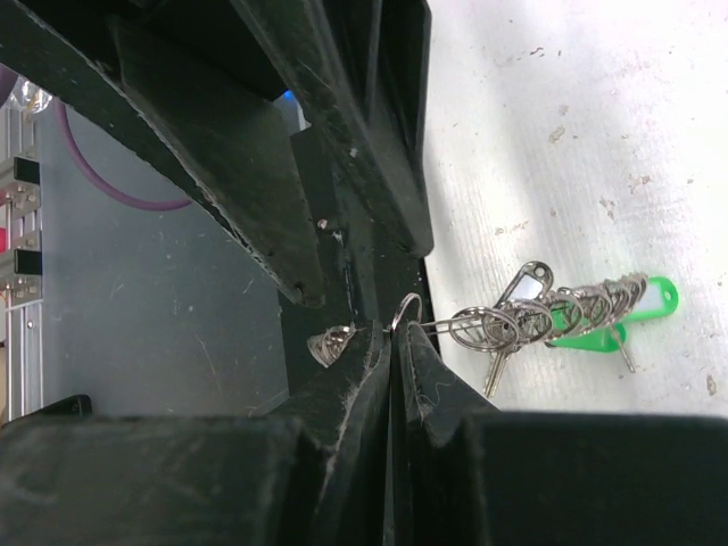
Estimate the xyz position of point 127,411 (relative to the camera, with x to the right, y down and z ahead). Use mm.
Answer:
(-240, 141, 520)

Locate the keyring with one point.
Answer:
[559,307]

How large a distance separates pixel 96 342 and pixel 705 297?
1.881 feet

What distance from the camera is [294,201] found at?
0.15m

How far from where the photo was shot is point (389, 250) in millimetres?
372

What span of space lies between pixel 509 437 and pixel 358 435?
0.138 feet

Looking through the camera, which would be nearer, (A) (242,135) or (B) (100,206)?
(A) (242,135)

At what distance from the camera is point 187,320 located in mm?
485

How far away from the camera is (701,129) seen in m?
0.27

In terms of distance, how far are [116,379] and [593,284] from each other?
0.48m

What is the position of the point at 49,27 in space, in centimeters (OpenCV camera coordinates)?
(-6.9, -5.4, 11.2)

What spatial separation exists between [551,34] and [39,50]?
0.31 metres

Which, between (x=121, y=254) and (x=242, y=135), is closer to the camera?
(x=242, y=135)

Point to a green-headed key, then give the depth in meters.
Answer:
[618, 321], 0.278 meters

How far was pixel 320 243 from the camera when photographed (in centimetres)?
40.6

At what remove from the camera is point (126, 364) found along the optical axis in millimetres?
528

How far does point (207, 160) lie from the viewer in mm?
129

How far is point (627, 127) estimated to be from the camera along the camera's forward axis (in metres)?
0.29

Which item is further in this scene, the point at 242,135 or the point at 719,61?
the point at 719,61
